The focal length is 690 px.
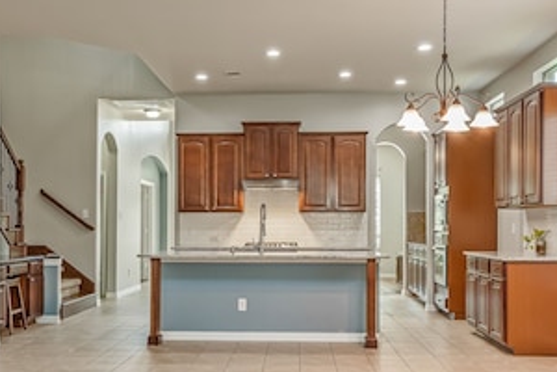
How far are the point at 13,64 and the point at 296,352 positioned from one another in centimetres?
662

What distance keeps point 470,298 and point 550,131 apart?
7.03 feet

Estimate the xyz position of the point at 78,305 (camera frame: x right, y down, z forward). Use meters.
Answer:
(-2.61, 1.57, 8.82)

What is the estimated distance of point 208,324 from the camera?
665cm

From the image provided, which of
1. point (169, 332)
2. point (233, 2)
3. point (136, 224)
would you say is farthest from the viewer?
point (136, 224)

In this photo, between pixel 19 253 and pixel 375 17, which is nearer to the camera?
pixel 375 17

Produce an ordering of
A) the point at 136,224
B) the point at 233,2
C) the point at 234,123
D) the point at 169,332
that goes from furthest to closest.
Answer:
the point at 136,224 > the point at 234,123 > the point at 169,332 > the point at 233,2

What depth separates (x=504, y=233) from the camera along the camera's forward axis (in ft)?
26.7

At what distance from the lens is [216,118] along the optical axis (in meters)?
9.30

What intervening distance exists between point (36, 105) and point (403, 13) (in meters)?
6.21

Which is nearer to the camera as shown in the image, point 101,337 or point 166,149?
point 101,337

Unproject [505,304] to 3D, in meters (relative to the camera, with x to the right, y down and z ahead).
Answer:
(2.00, 1.05, 6.14)

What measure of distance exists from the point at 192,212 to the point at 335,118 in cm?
231

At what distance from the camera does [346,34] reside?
21.3ft

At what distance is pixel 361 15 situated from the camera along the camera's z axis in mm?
5906

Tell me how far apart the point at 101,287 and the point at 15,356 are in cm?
466

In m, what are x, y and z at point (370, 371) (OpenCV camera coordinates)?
(0.72, 1.45, 5.37)

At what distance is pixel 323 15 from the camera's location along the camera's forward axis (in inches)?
233

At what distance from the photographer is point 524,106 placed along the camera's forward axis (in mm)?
6538

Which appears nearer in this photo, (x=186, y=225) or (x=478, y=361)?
(x=478, y=361)

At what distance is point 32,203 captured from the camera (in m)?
9.86

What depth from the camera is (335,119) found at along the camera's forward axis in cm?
932

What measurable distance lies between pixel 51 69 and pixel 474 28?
6318 mm
